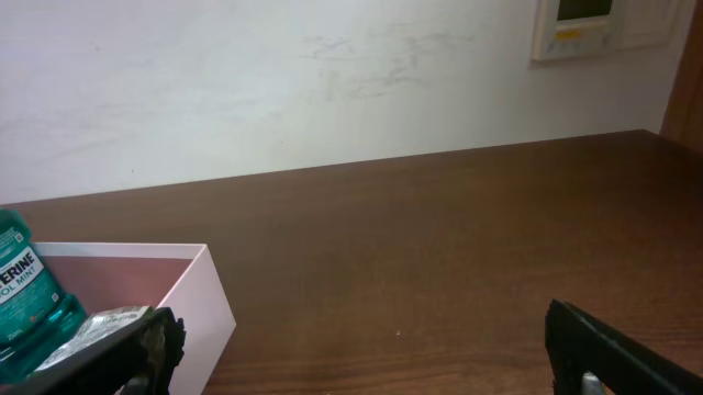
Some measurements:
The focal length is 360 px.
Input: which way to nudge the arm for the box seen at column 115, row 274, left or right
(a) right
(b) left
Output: b
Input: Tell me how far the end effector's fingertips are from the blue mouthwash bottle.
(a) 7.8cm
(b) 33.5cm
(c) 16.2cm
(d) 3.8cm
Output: b
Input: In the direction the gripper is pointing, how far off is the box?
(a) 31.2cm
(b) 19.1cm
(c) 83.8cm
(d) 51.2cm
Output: b
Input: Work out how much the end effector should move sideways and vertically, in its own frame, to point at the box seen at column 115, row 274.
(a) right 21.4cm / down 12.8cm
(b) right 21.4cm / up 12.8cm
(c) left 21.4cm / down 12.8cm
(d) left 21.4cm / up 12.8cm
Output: c
